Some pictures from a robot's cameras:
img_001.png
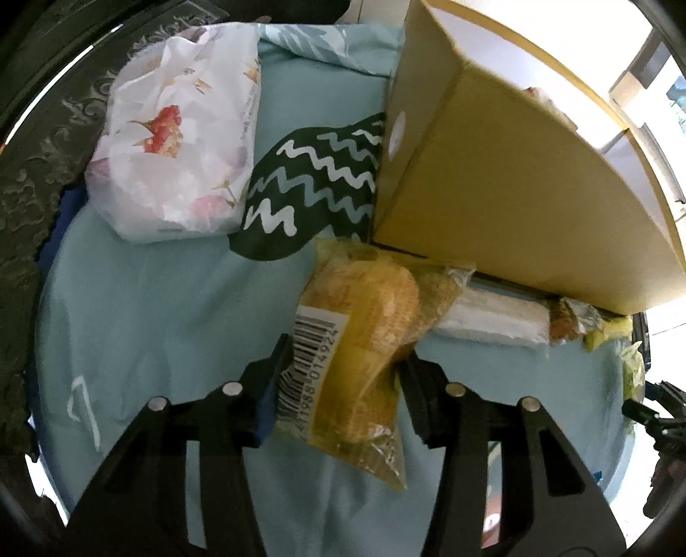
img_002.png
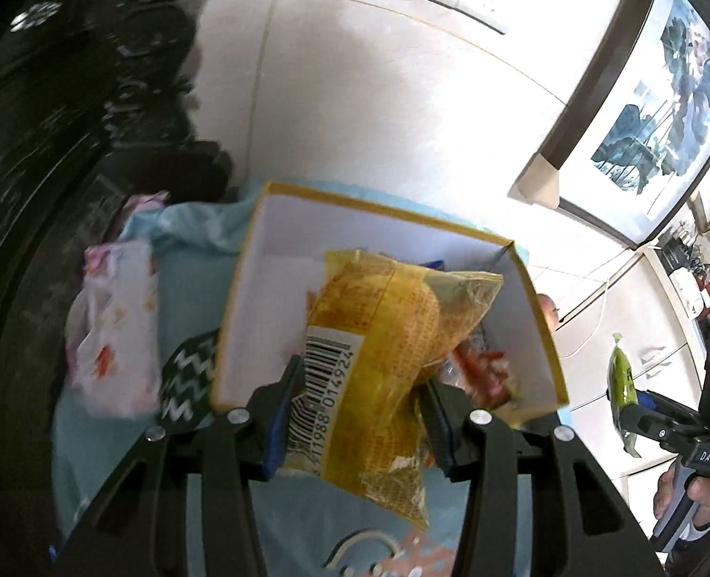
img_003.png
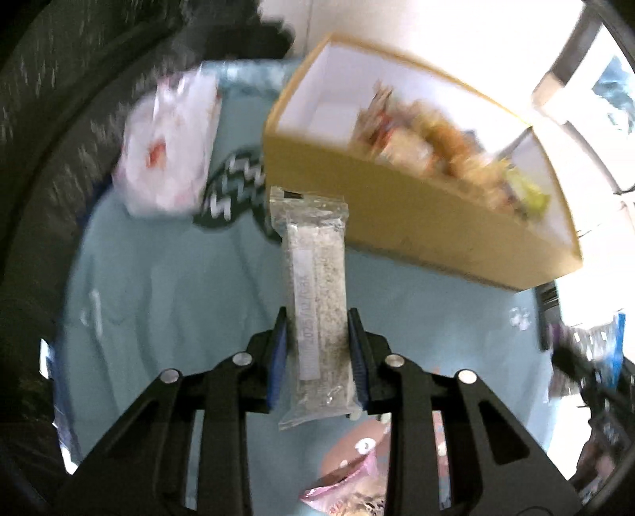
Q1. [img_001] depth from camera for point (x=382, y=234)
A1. Roughly 12.7 centimetres.

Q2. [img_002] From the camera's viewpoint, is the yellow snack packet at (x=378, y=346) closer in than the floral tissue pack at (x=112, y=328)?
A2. Yes.

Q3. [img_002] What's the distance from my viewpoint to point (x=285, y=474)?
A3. About 22.7 centimetres from the camera.

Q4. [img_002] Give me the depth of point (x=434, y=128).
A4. About 38.3 centimetres.

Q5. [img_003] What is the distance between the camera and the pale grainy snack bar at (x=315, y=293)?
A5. Roughly 10.8 centimetres from the viewpoint.

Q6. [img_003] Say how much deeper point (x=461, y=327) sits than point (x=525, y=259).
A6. Point (x=461, y=327) is farther by 3.6 centimetres.

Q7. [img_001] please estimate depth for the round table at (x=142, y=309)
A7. Around 12.1 centimetres.

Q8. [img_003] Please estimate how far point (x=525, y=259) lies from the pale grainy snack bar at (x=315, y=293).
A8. 20.0 centimetres or so.

